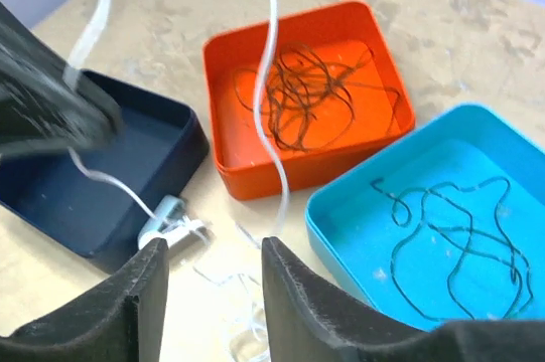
Suppose you drive the end effector forward by 0.09 metres. Would you still come up short of the teal tray near (448, 153)?
Options: No | Yes
Yes
Along the approach vector, what's the offset from the TCP to the white plug near (166, 219)?
Options: 0.175 metres | 0.306 metres
0.175 metres
For alignment with the teal tray near (448, 153), would you move the gripper left or right?
Options: left | right
right
From the tips of the fingers, how far is it to the orange tray near (293, 174)?
Options: 0.276 metres | 0.576 metres
0.276 metres
The white plug near (166, 219) on the left side of the tool?
Options: Yes | No
Yes
